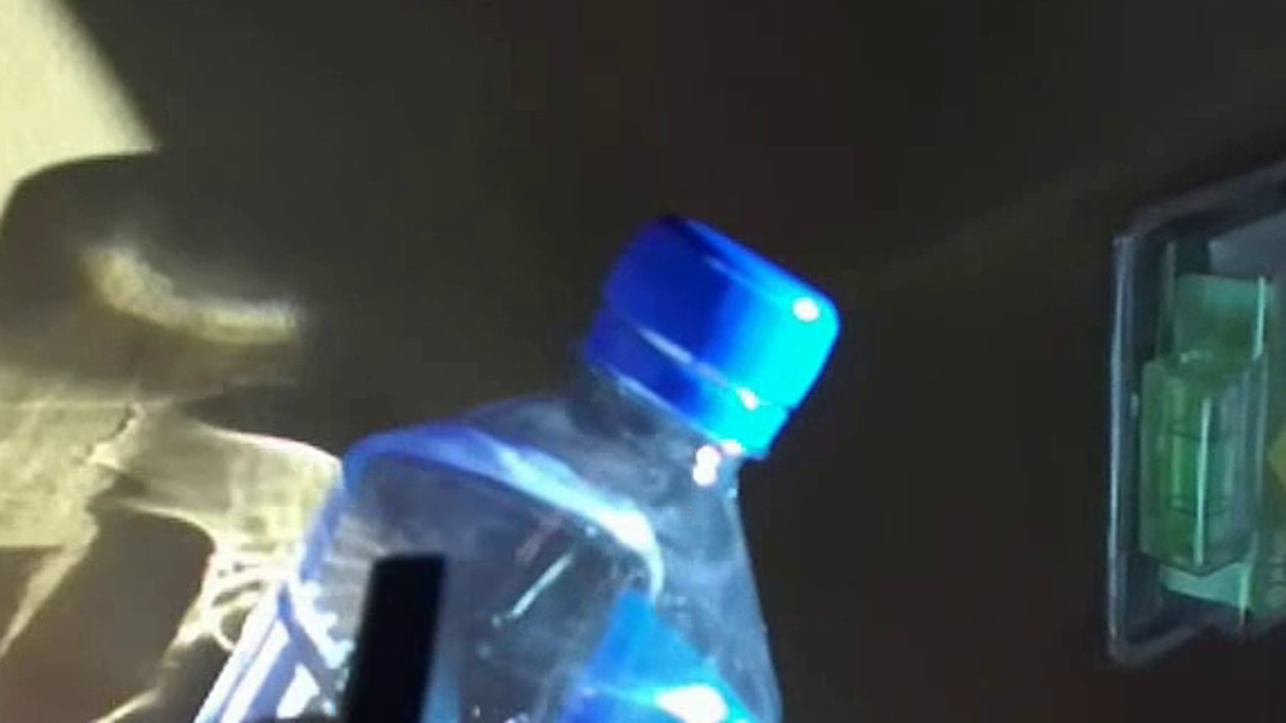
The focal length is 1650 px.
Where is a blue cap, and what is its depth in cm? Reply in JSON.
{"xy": [719, 325], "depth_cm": 21.3}
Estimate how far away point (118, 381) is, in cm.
24.4
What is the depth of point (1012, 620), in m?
0.334
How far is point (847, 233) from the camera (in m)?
0.289
